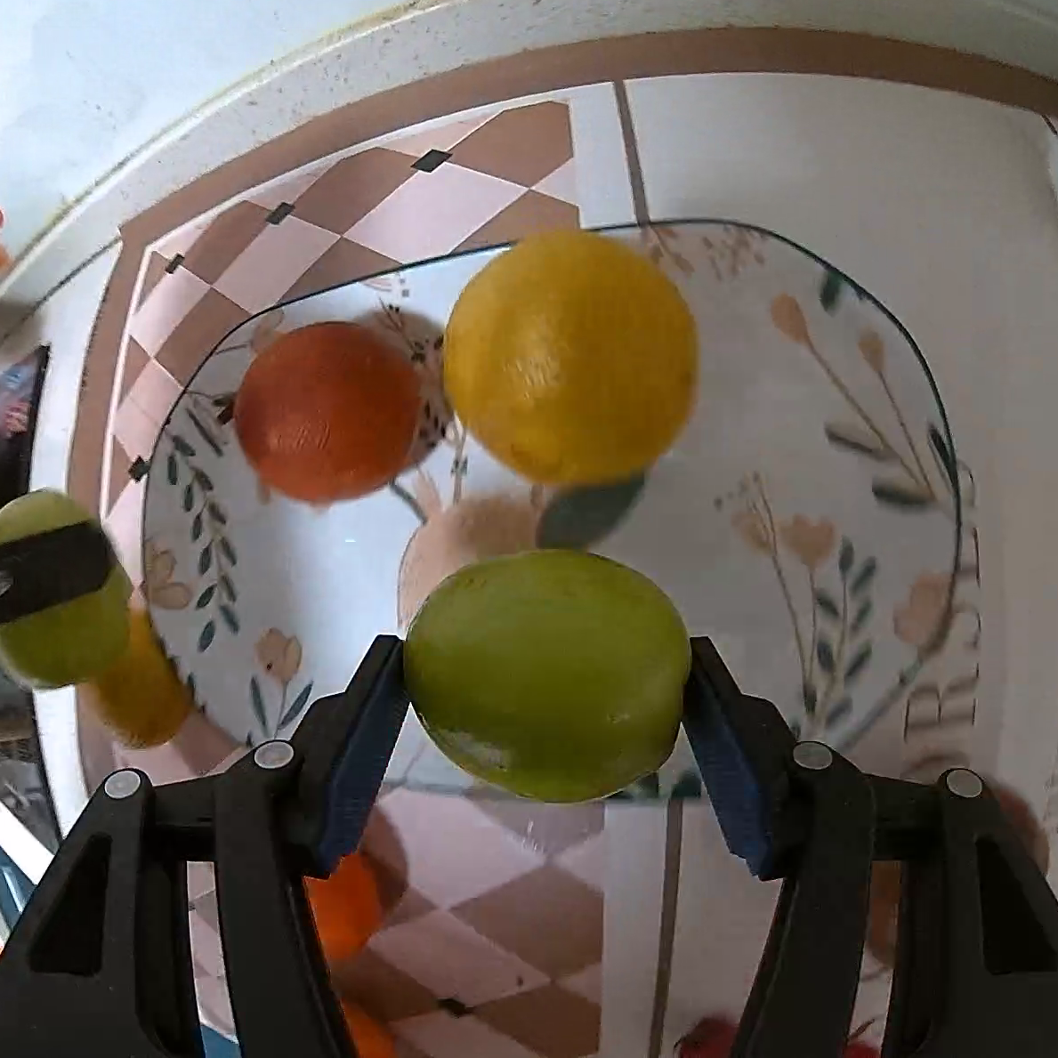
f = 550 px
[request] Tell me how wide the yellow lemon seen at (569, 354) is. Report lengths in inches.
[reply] ~2 in
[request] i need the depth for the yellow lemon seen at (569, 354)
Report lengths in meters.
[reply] ~0.11 m
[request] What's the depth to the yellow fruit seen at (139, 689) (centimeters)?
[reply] ~16 cm
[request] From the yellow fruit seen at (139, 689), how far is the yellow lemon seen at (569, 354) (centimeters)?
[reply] ~19 cm
